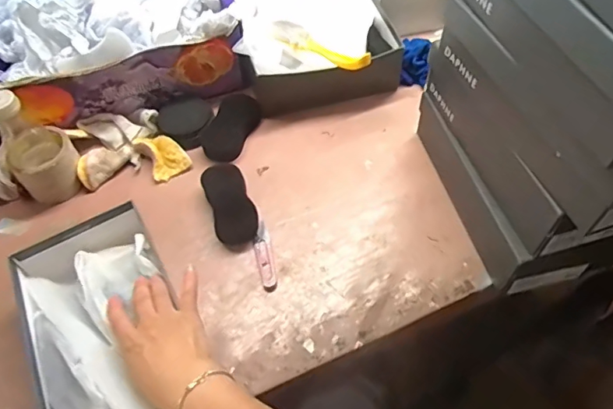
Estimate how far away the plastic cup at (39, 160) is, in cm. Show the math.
Edge pixels: (43, 126), (43, 204)
Actual size ≈ 11.6 cm
Size in the image = 204 − 126 = 78 px
Focal length ≈ 480 px
Distance = focal length × actual size ÷ size in the image = 480 × 11.6 ÷ 78 = 71.4 cm
